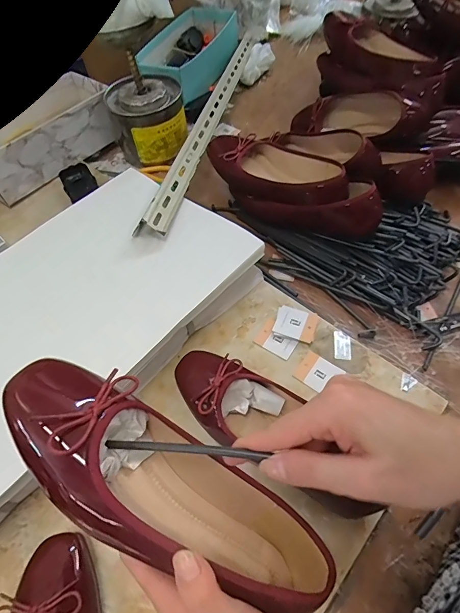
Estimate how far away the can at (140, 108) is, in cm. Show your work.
Edge pixels: (128, 49), (168, 163)
Real span ≈ 22.2 cm
Span in the image = √((168 − 128)² + (163 − 49)²) = 121 px
Focal length ≈ 360 px
Distance = focal length × real span ÷ span in the image = 360 × 22.2 ÷ 121 = 66.0 cm
